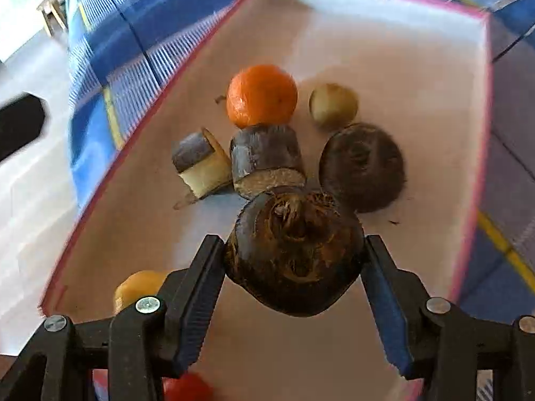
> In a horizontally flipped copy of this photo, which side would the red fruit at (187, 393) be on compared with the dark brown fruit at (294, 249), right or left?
right
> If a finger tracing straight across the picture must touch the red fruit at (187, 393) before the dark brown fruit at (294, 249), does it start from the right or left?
left
